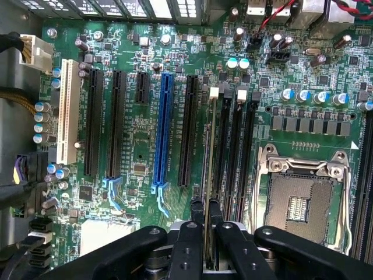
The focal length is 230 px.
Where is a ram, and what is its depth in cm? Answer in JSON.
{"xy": [208, 157], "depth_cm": 18.9}
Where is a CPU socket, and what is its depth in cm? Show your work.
Position in the image: (303, 201)
Opposite edges: (268, 198), (328, 211)
Apparent size = sqrt((328 - 268)^2 + (211 - 198)^2) = 61 px
Physical size: about 4.9 cm
Depth = focal length * physical size / apparent size = 230 * 4.9 / 61 = 18.5 cm
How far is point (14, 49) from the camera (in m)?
0.182
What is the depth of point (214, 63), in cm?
18.8
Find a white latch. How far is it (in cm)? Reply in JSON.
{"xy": [214, 91], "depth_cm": 17.2}
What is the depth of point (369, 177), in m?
0.179
